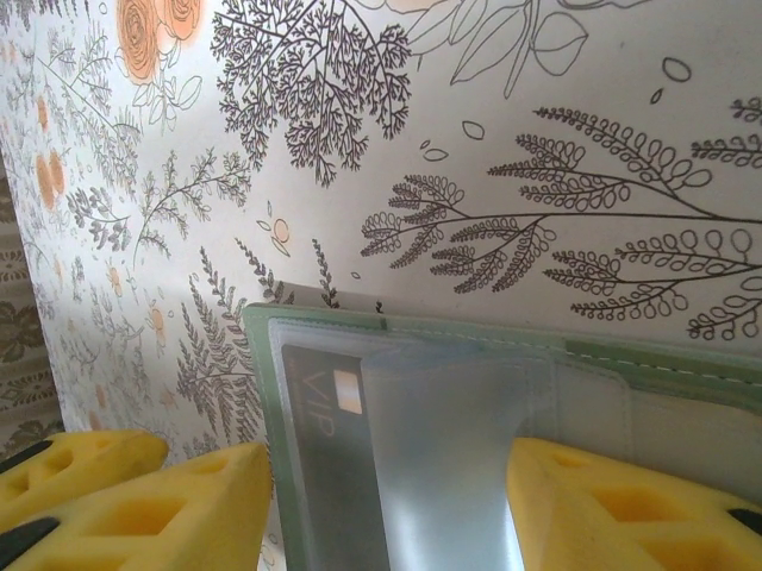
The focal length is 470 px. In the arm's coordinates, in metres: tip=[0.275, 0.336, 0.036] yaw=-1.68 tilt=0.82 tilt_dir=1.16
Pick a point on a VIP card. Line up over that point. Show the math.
VIP card: at (316, 452)
Where the gripper would land: (441, 430)
Offset right in the image: about -0.046 m
Offset up in the image: about -0.024 m
Image right, in the arm's axes = (cos(yaw), sin(yaw)) = (cos(-1.68), sin(-1.68)) = (-0.109, -0.994)
Image up, in the arm's axes = (-sin(yaw), cos(yaw)) = (0.994, -0.109)
Move = offset right * image right + offset up * image up = -0.046 * (-0.109, -0.994) + (-0.024) * (0.994, -0.109) = (-0.019, 0.048) m
Target = tip + move = (0.275, 0.336) + (-0.019, 0.048) = (0.256, 0.384) m
Length of the move = sqrt((-0.019)^2 + 0.048^2) = 0.052 m
Lined up before moving (within 0.02 m)? 0.052 >= 0.02, so no
